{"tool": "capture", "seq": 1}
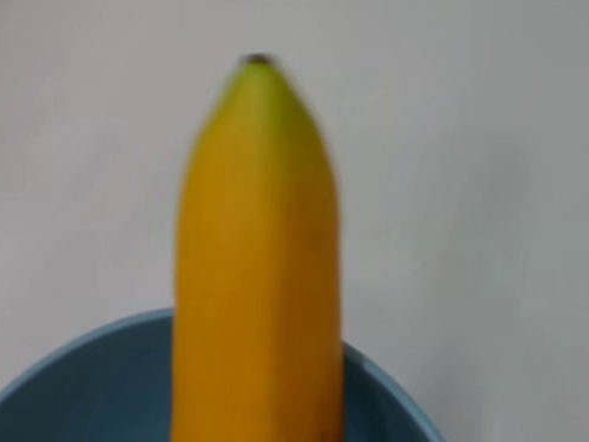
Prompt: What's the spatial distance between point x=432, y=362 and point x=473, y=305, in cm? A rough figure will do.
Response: Approximately 3 cm.

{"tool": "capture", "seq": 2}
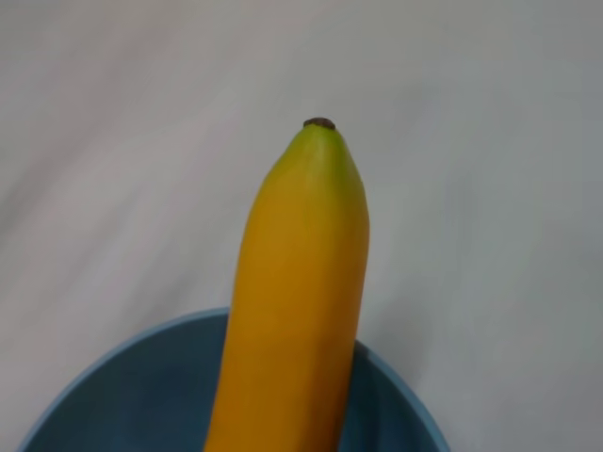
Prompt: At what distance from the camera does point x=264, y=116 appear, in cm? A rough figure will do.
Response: Approximately 34 cm.

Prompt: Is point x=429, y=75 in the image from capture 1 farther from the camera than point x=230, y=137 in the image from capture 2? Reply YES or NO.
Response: YES.

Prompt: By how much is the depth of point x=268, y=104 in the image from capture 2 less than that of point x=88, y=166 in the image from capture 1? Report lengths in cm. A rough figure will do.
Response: 11 cm.

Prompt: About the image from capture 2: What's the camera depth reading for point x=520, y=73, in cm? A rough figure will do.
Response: Approximately 31 cm.

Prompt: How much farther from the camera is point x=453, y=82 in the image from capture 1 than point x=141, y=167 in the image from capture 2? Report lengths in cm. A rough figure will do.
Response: 6 cm.

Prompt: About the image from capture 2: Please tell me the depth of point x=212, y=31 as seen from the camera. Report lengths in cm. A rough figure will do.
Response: Approximately 40 cm.

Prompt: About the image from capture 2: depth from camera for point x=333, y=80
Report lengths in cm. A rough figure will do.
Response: Approximately 34 cm.

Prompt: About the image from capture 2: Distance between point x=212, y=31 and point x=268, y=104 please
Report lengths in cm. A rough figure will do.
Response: Approximately 9 cm.

